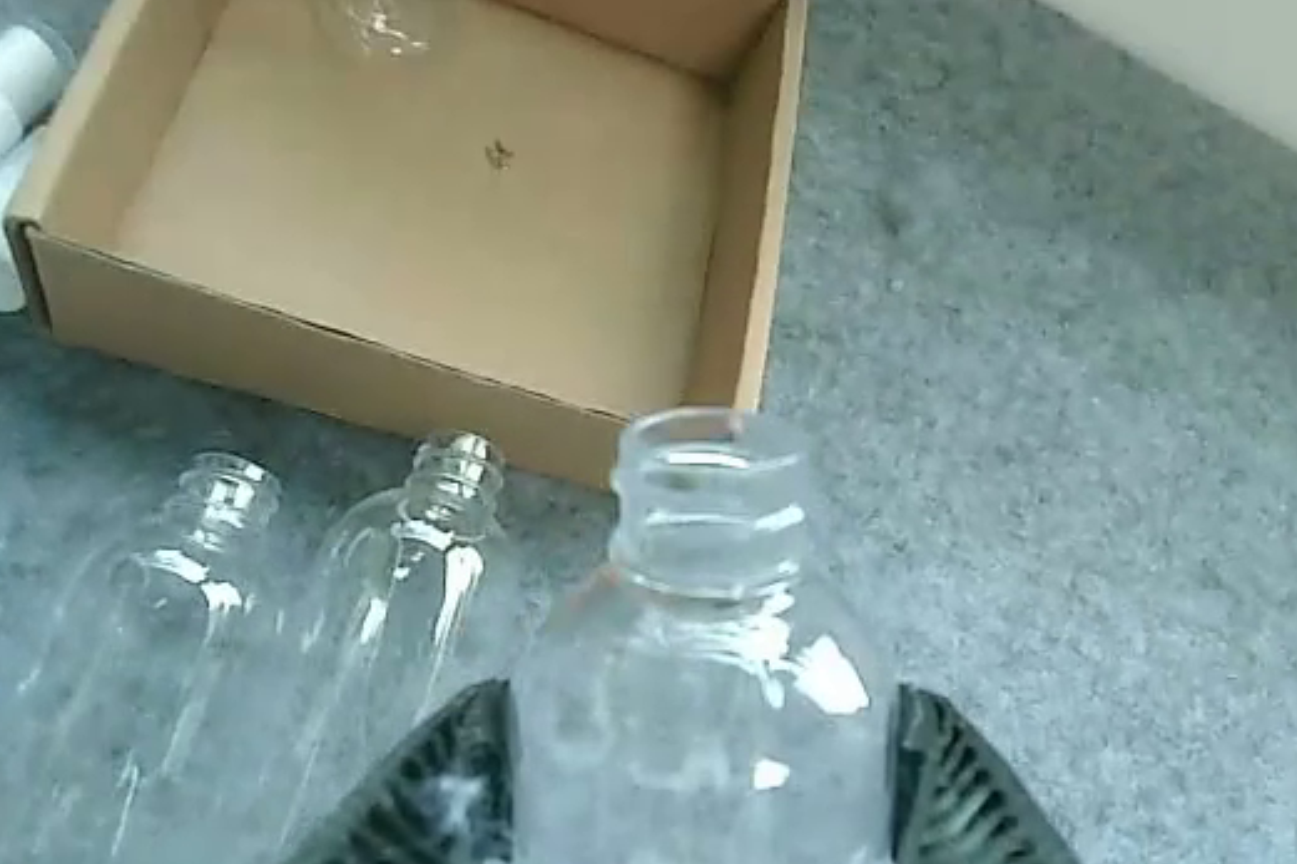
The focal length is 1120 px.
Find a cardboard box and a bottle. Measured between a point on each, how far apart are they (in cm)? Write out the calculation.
Cardboard box: pixel (257, 210), depth: about 27.7 cm
Bottle: pixel (115, 845), depth: about 21.6 cm
Offset across the image: about 13.8 cm
Depth offset = 27.7 - 21.6 = 6.1 cm
Straight-line distance = sqrt(offset across the image^2 + depth offset^2) = sqrt(13.8^2 + 6.1^2) = 15.1 cm
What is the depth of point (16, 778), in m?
0.214
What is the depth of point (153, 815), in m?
0.220
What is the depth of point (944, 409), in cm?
33.4
